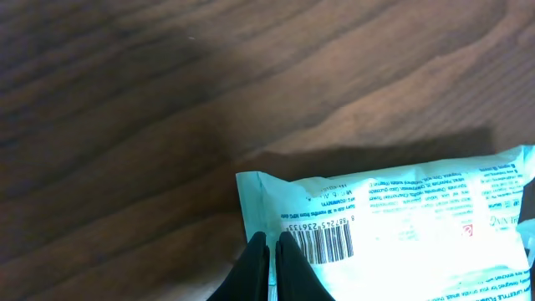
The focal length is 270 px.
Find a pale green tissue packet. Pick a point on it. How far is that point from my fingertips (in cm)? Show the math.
Where the fingertips would meet: pixel (266, 247), depth ≈ 9.5 cm
Pale green tissue packet: pixel (404, 228), depth ≈ 9.6 cm
Ahead = object depth - fingertip depth = 9.6 - 9.5 = 0.1 cm
Right of the fingertips ≈ 4.9 cm
Down from the fingertips ≈ -0.6 cm
Distance = sqrt(ahead^2 + right^2 + down^2) = sqrt(0.1^2 + 4.9^2 + (-0.6)^2) = 4.9 cm
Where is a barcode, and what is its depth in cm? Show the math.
Location: (326, 243)
Opposite edges: (319, 228), (325, 263)
Span in the image = sqrt((325 - 319)^2 + (263 - 228)^2) = 36 px
Actual span ≈ 1.2 cm
Distance = focal length * actual span / span in the image = 270 * 1.2 / 36 = 9.0 cm
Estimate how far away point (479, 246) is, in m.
0.101
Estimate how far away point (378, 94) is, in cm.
11.8
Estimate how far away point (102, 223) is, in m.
0.093
